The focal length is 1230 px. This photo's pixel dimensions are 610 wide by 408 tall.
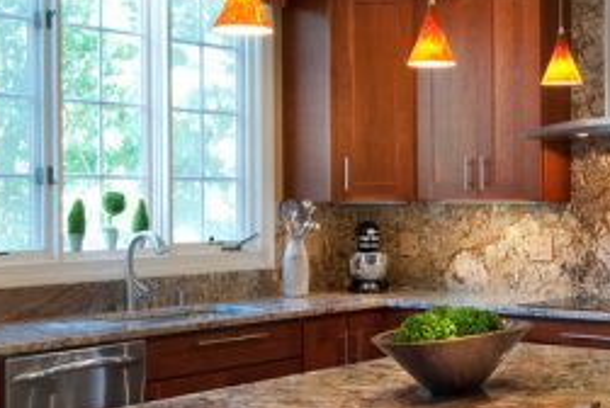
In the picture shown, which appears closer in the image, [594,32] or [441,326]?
[441,326]

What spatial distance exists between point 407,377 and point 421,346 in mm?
449

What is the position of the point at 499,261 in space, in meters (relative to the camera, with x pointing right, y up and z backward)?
(0.92, -0.27, -5.79)

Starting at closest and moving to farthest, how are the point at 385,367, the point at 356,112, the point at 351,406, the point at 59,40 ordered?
1. the point at 351,406
2. the point at 385,367
3. the point at 59,40
4. the point at 356,112

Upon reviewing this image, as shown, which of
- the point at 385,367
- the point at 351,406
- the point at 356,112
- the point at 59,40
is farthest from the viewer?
the point at 356,112

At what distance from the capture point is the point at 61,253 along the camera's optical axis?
476 centimetres

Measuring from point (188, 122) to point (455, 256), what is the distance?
149 cm

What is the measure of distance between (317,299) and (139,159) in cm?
98

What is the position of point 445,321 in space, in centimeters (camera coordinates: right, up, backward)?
(34, -28, -294)

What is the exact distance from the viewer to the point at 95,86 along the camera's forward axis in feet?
16.2

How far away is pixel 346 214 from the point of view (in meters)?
6.20

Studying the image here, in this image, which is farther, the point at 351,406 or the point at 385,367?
the point at 385,367

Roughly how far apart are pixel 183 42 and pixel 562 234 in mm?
1901

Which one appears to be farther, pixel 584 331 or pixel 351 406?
pixel 584 331

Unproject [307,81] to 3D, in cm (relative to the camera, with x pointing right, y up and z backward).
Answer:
(1, 57, -572)

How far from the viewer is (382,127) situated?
5657mm

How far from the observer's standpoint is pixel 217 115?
18.2 ft

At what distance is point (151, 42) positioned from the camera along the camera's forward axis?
17.0 ft

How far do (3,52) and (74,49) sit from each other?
0.34m

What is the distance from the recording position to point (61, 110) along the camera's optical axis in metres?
4.75

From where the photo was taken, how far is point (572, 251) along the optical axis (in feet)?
18.2

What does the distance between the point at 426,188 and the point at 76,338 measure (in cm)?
216

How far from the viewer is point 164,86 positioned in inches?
206
